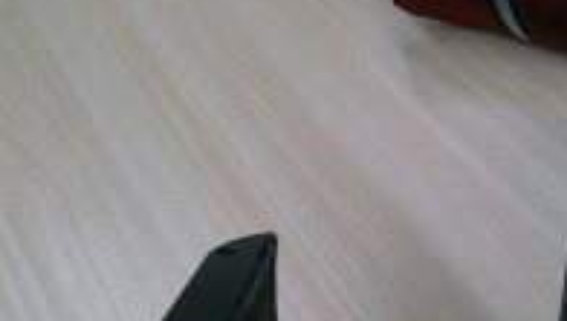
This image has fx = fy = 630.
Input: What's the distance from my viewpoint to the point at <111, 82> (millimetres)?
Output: 226 millimetres.
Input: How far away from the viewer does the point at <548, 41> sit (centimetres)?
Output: 17.3 centimetres.
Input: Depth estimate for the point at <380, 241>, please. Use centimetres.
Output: 17.0 centimetres.
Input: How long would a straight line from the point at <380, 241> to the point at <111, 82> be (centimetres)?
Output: 11.2 centimetres.
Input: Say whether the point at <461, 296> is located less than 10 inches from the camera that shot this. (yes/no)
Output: Yes.
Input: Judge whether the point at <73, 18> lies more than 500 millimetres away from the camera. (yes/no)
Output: No.
